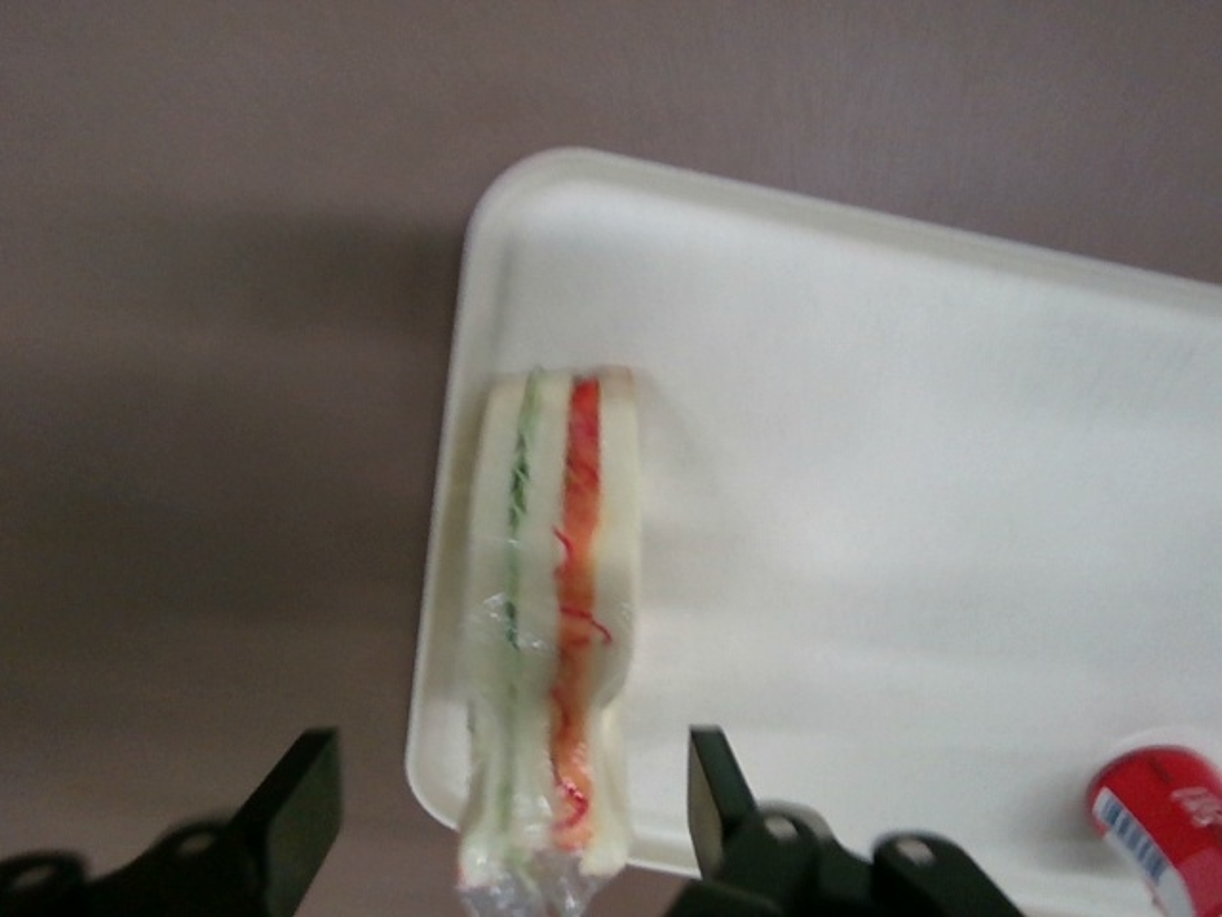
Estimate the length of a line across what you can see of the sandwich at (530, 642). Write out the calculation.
Actual size ≈ 4.8 cm
Opposite edges: (463, 640), (633, 647)
Apparent size = √((633 − 463)² + (647 − 640)²) = 170 px
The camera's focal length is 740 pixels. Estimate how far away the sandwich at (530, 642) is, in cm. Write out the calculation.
Depth = focal length × actual size ÷ apparent size = 740 × 4.8 ÷ 170 = 20.9 cm
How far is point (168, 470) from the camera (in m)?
0.267
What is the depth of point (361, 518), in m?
0.270
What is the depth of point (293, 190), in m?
0.235
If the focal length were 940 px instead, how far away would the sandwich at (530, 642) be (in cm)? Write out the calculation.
Depth = focal length × actual size ÷ apparent size = 940 × 4.8 ÷ 170 = 26.5 cm
